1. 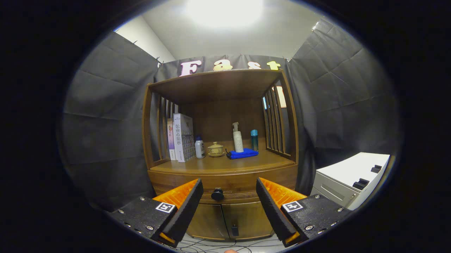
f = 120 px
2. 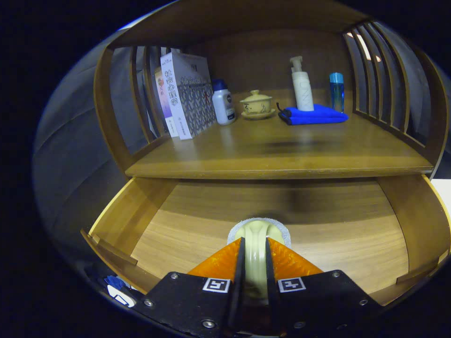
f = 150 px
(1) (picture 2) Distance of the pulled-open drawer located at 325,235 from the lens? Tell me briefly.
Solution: Around 6.0 in.
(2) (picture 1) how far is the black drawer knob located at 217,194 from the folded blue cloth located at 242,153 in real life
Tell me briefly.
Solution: About 9.7 in apart.
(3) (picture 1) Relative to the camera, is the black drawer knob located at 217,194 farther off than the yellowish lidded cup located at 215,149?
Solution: nope
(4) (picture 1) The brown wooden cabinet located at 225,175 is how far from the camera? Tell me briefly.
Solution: 11.6 in.
